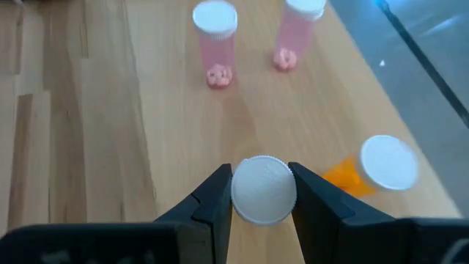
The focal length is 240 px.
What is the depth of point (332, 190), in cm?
7.7
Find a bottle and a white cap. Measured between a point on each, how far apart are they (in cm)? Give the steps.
Bottle: pixel (214, 14), depth ≈ 14.1 cm
White cap: pixel (262, 183), depth ≈ 9.1 cm
Difference in the image plane ≈ 9.3 cm
Depth difference = 14.1 - 9.1 = 5.0 cm
Straight-line distance = √(difference in the image plane² + depth difference²) = √(9.3² + 5.0²) = 10.6 cm
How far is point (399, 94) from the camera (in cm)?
138.5
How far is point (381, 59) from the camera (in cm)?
148.7
